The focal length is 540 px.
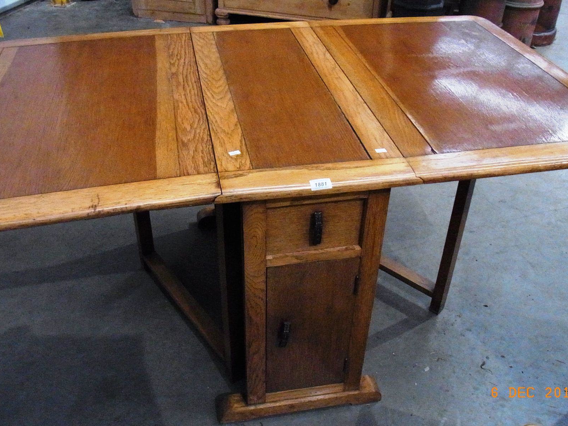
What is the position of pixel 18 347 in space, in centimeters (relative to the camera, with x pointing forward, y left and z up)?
(164, 82, -41)

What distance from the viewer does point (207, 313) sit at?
1774 mm

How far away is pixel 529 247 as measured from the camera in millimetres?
2087

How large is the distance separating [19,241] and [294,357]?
4.18 ft

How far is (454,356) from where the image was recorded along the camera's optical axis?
166 cm

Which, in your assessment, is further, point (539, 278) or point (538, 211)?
point (538, 211)

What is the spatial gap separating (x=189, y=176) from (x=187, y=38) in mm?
750

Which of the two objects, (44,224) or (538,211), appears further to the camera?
(538,211)

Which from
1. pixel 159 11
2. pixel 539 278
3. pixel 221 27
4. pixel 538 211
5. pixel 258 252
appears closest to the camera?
pixel 258 252

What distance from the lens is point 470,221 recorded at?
7.29ft

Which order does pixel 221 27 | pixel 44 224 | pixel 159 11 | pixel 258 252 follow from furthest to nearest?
pixel 159 11, pixel 221 27, pixel 258 252, pixel 44 224

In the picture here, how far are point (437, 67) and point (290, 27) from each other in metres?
0.49

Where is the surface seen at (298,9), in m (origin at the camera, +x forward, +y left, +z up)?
(3.49, -0.09, 1.31)

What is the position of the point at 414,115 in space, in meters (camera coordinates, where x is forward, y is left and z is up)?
(1.22, -0.29, 0.22)

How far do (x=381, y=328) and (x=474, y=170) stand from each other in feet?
2.76

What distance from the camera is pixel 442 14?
3.34 m

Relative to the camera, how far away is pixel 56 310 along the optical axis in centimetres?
177

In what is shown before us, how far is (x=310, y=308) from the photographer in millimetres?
1287

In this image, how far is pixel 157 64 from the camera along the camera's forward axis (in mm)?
1421

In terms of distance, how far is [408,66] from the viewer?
1.44 m

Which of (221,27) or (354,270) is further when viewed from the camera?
(221,27)

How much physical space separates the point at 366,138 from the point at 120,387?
39.3 inches

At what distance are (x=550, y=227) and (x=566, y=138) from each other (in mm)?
1179
